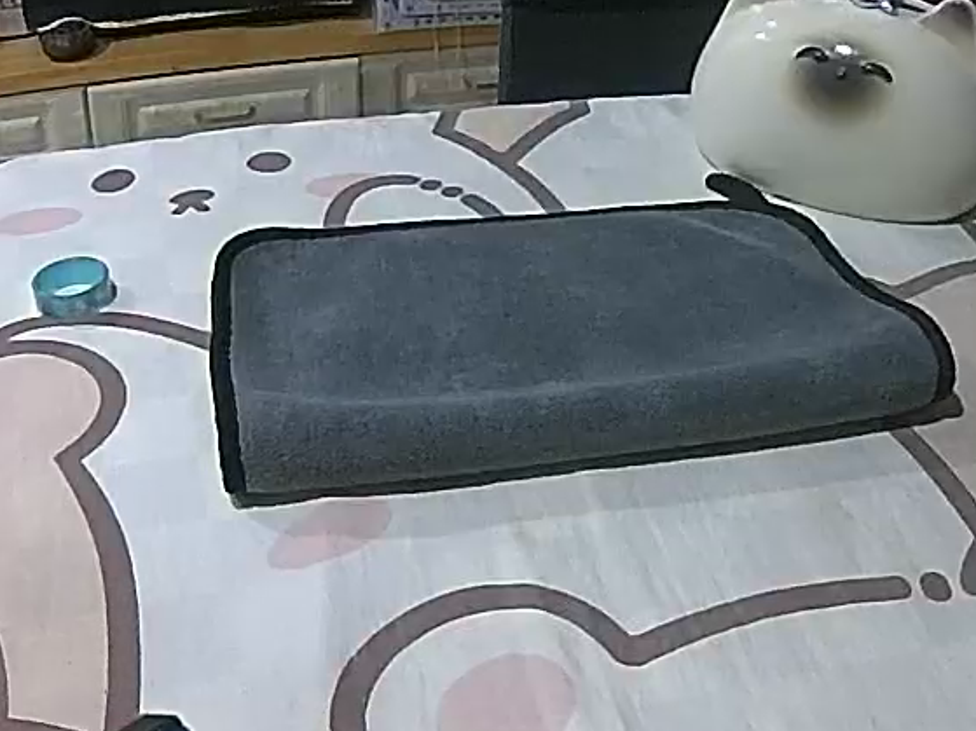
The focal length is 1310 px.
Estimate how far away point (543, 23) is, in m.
1.383
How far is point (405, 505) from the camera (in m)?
0.484
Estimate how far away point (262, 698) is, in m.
0.405
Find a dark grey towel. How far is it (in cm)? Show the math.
Position in the image: (603, 337)
Edges: (213, 372), (901, 302)
Size in pixels = sqrt((901 - 213)^2 + (372 - 302)^2) = 692 px
True size ≈ 30.1 cm
Depth = focal length * true size / size in pixels = 1310 * 30.1 / 692 = 57.0 cm
